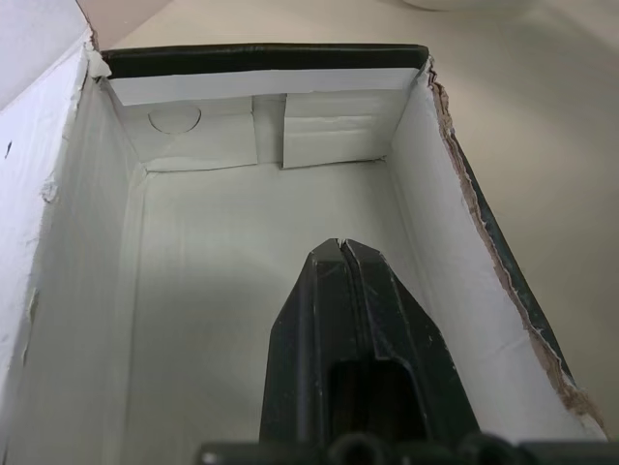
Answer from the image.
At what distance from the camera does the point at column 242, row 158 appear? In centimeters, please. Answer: 18.4 cm.
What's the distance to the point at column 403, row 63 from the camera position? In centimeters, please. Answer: 15.1 cm.
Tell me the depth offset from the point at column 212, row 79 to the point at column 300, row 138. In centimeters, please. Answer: 3.3 cm.
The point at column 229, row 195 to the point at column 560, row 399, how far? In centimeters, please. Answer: 14.6 cm.
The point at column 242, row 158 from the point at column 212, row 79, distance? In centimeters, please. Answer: 4.7 cm.
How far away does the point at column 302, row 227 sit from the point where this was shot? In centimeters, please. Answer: 17.5 cm.
